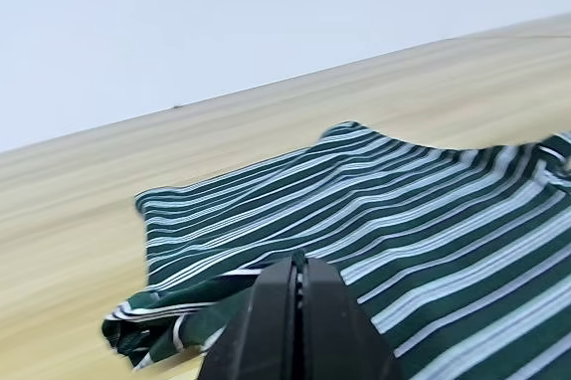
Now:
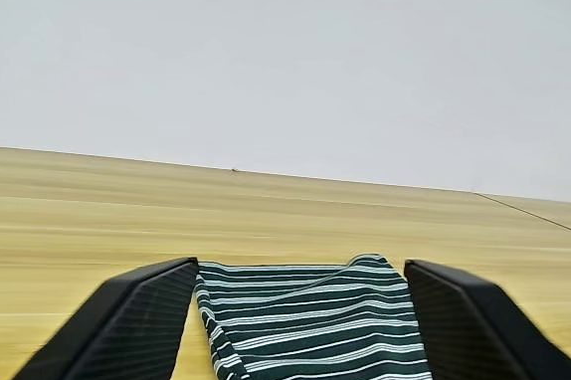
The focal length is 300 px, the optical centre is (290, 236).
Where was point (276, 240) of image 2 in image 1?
[233, 151]
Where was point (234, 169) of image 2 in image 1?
[176, 106]
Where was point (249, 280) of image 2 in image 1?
[207, 193]
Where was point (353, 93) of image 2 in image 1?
out of view
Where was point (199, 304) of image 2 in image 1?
[152, 230]
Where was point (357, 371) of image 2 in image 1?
[339, 231]
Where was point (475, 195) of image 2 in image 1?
[447, 40]
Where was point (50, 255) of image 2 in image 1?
out of view
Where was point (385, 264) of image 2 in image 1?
[358, 127]
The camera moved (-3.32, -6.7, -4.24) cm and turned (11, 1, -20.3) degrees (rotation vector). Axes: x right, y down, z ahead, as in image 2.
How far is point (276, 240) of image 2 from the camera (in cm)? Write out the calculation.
Match in image 1: (233, 151)
Lens distortion: small
Without the rotation = (233, 151) rotated by (-11, -1, 20.3) degrees = (252, 195)
Disparity in y = 195 - 240 = -45 px
Pixels from centre = 195 - 236 = -41 px
Depth = (focal length * move down - pixels from centre * move ahead) / disparity = (300 * (-6.7) - (-41) * (-4.24)) / (-45) = (-2010 - 173.84) / (-45) = -2183.84 / (-45) = 48.5 cm
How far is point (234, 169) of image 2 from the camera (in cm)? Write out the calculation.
Match in image 1: (176, 106)
Lens distortion: small
Without the rotation = (176, 106) rotated by (-11, -1, 20.3) degrees = (218, 139)
Disparity in y = 139 - 169 = -30 px
Pixels from centre = 139 - 236 = -97 px
Depth = (focal length * move down - pixels from centre * move ahead) / disparity = (300 * (-6.7) - (-97) * (-4.24)) / (-30) = (-2010 - 411.28) / (-30) = -2421.28 / (-30) = 80.7 cm
